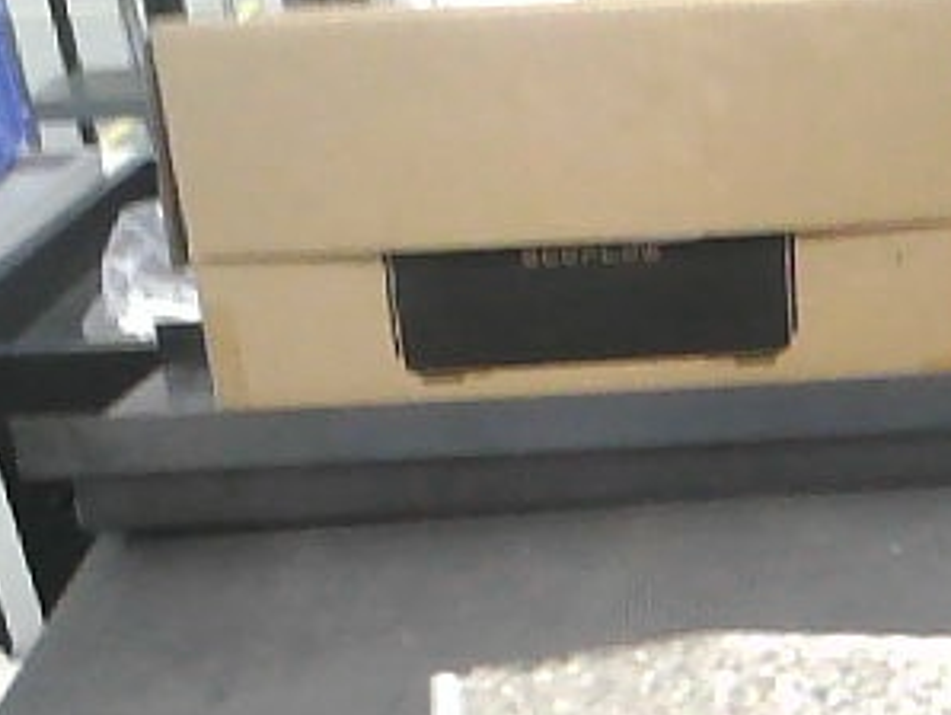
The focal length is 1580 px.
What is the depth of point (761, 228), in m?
0.951
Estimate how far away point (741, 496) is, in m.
1.006
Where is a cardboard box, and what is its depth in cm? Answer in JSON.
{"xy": [710, 186], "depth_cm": 94.1}
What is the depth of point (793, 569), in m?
0.923
